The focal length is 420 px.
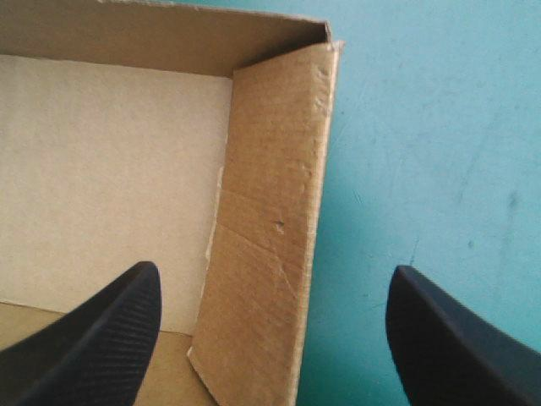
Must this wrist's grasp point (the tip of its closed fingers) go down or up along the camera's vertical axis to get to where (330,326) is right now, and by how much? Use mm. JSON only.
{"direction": "down", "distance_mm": 60}

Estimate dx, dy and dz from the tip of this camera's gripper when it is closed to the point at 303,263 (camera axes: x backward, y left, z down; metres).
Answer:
(-0.044, -0.012, 0.000)

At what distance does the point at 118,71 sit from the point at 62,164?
0.08m

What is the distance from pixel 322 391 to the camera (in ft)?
0.89

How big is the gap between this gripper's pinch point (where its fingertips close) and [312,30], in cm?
11.8

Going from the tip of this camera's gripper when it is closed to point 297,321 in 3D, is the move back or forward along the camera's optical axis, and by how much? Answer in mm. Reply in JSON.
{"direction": "forward", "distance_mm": 43}

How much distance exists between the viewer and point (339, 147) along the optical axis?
0.891 ft

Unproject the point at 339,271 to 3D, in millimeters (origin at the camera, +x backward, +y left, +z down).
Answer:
(-270, -45, 57)

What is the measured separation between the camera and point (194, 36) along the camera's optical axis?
21.2cm

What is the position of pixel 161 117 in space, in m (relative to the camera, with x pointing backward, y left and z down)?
(-0.285, 0.073, -0.045)

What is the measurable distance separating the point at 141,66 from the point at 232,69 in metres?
0.07

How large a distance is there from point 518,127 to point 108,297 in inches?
10.20

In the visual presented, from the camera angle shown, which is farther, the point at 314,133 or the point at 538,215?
the point at 538,215

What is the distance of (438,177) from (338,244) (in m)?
0.08

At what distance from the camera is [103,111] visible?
0.29m

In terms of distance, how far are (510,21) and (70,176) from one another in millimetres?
305

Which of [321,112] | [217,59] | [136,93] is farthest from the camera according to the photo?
[136,93]

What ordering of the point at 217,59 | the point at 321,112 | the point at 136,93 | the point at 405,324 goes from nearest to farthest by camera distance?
the point at 405,324 → the point at 321,112 → the point at 217,59 → the point at 136,93

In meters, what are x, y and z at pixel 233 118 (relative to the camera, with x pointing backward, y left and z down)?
(-0.259, 0.022, -0.040)

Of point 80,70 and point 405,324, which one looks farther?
point 80,70

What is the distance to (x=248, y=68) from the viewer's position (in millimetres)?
242

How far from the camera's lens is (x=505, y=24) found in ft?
0.86

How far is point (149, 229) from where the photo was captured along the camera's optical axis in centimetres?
28.4

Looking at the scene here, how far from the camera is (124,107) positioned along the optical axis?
288mm

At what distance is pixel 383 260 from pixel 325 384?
8.8 cm

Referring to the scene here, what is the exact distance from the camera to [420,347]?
9.9cm

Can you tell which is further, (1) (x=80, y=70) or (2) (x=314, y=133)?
(1) (x=80, y=70)
